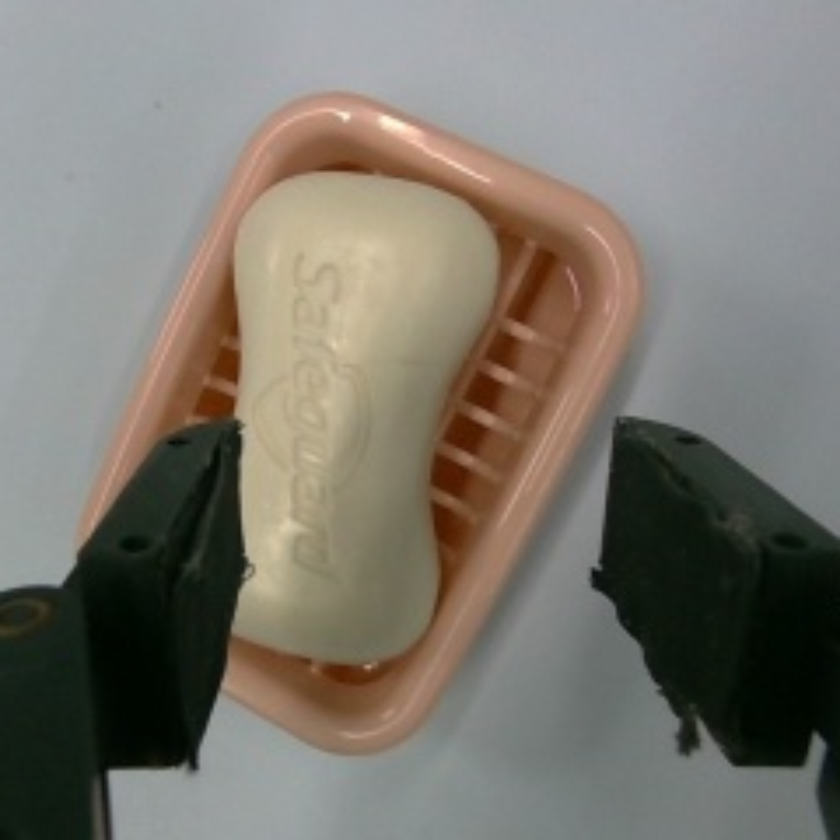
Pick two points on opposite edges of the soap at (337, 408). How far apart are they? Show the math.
Real span ≈ 9.1 cm
Edge pixels: (290, 651), (383, 177)
Span in the image = √((383 − 290)² + (651 − 177)²) = 483 px
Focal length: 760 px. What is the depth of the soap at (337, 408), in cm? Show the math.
Distance from the camera = focal length × real span ÷ span in the image = 760 × 9.1 ÷ 483 = 14.3 cm
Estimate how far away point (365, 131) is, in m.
0.15
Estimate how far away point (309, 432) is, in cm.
14.0
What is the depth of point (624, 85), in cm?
16.9
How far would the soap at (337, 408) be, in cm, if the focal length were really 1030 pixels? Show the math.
Distance from the camera = focal length × real span ÷ span in the image = 1030 × 9.1 ÷ 483 = 19.4 cm
